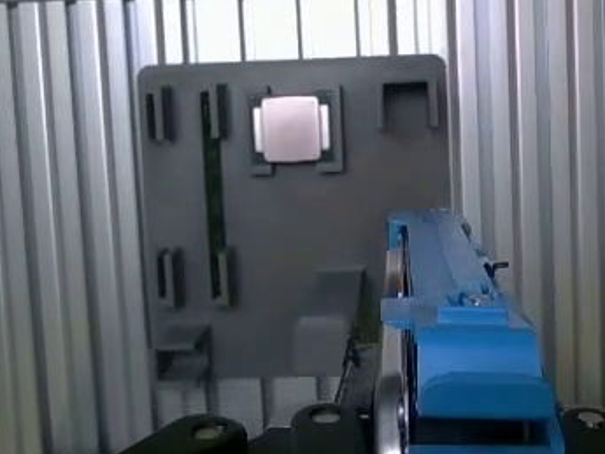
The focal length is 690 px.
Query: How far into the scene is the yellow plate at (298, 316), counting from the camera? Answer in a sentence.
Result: No yellow plate in view, so I can't say.
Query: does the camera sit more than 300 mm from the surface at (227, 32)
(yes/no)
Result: Yes
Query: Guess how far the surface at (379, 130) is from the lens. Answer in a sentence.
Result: The surface at (379, 130) sits about 452 mm away.
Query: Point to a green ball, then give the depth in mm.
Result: There isn't a green ball in this view.
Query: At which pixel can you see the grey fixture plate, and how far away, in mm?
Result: (179, 205), 478 mm
